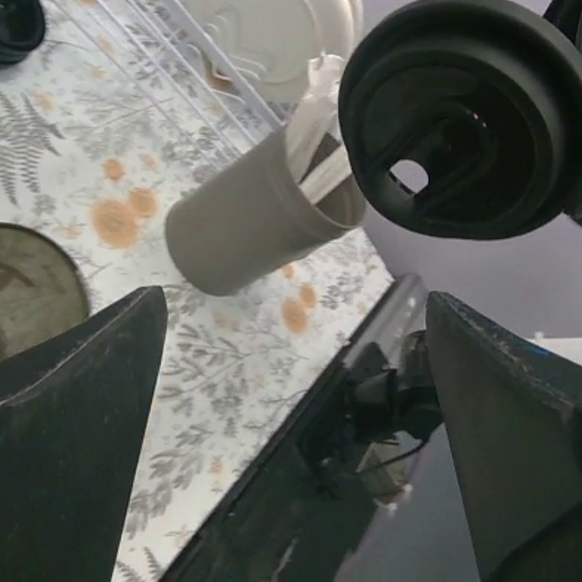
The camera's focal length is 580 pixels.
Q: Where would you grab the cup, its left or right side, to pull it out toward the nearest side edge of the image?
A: left
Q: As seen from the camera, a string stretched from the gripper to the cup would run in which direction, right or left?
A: left
